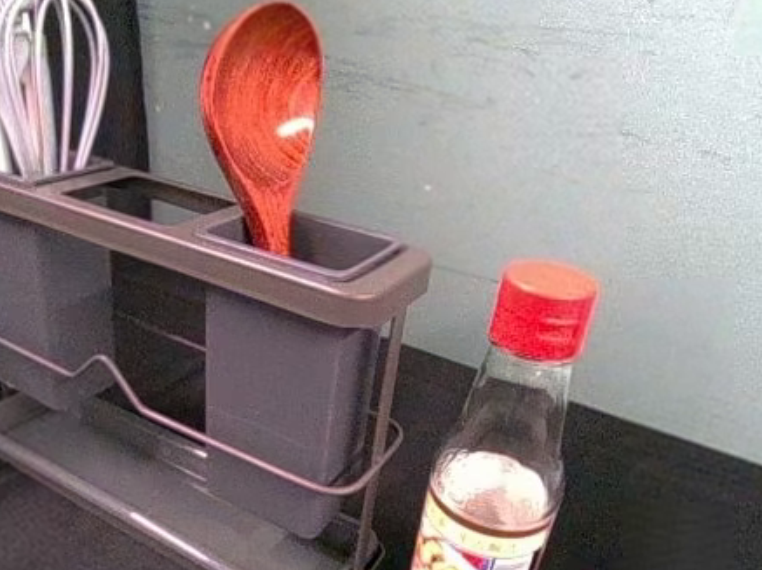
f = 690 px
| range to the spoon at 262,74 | 25 centimetres. |
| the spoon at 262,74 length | 7 centimetres. |
